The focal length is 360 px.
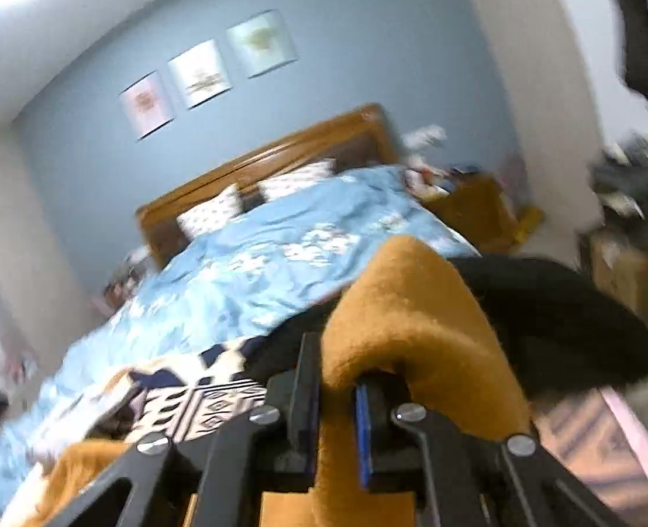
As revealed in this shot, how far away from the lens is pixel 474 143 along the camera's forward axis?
211.1 centimetres

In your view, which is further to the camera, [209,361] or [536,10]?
[536,10]

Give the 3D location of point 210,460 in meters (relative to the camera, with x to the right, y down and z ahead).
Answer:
(-0.024, 0.042, 0.066)

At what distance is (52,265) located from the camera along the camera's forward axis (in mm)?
2481

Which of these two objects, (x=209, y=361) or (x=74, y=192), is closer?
(x=209, y=361)

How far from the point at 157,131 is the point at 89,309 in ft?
5.75

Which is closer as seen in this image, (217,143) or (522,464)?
(522,464)

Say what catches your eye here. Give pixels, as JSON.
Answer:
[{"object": "sleeve", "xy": [407, 308]}]

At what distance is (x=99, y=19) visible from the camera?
1686 mm

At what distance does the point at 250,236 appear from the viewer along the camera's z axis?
185.1cm

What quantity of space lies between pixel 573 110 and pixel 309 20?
5.484 feet

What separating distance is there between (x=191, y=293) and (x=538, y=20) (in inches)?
84.93

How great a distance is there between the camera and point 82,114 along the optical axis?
2215 millimetres

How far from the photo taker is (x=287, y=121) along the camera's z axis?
7.130 feet

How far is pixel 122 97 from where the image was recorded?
216.2cm

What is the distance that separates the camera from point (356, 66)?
2009 millimetres

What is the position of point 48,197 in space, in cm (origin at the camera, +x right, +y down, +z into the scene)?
(-245.9, -57.1, 247.0)

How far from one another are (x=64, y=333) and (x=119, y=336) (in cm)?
167.5
